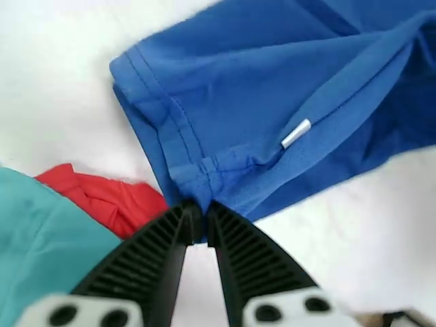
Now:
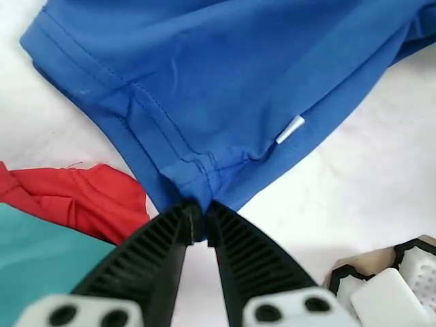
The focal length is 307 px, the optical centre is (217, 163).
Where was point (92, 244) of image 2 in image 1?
hidden
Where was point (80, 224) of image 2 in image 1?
[116, 228]
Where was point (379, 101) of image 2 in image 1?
[385, 179]
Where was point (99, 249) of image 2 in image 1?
hidden
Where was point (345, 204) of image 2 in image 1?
[343, 263]
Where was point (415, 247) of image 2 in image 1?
[403, 318]
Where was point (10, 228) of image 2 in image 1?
[65, 219]
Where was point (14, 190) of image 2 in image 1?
[75, 189]
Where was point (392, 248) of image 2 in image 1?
[381, 316]
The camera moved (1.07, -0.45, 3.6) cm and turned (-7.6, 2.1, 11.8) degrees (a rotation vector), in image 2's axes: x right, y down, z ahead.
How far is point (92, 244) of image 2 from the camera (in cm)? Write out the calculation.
Match in image 1: hidden, so can't triangulate
Estimated depth ~ 18.3 cm
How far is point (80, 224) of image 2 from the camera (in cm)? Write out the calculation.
Match in image 1: (116, 228)
Lens distortion: small
Without the rotation = (116, 228) rotated by (7.6, -2.1, -11.8) degrees = (117, 207)
Parallax in x = 117 - 80 = 37 px
Pixels from centre = 117 - 217 = -100 px
Depth = (focal length * move right - pixels from centre * move ahead) / parallax = (307 * 1.07 - (-100) * 3.6) / 37 = (328.49 - (-360)) / 37 = 688.49 / 37 = 18.6 cm
